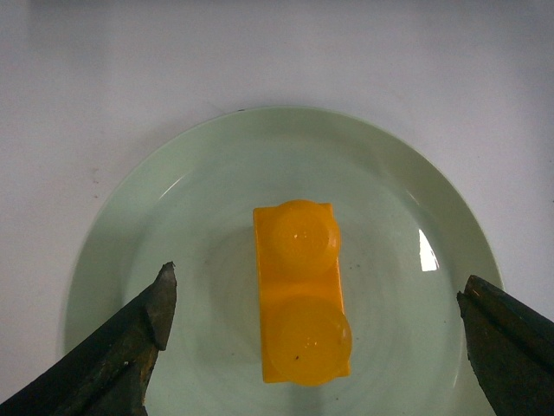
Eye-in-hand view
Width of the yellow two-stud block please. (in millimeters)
26 millimeters.
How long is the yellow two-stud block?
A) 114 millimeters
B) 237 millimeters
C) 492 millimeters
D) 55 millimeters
D)
